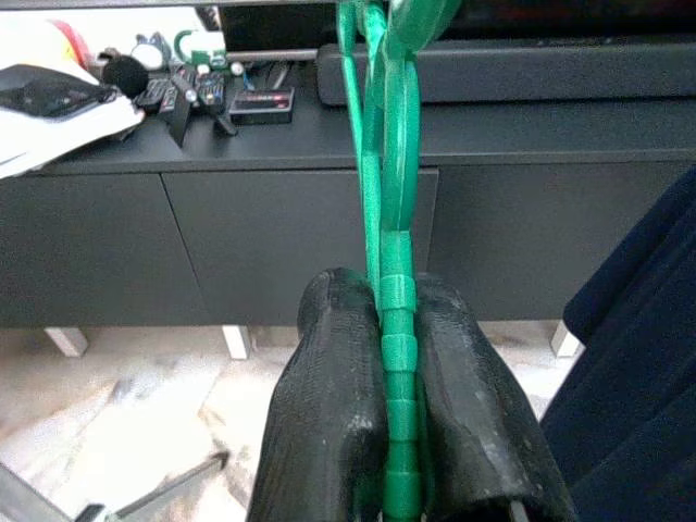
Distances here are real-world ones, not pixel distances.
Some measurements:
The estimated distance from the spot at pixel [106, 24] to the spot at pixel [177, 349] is 681 mm.
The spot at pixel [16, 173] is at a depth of 548 mm.
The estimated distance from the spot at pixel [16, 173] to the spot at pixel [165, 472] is 574 mm.
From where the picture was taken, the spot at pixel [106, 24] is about 819 mm away.
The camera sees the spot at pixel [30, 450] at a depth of 849 mm.
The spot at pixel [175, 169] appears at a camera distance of 584 mm.
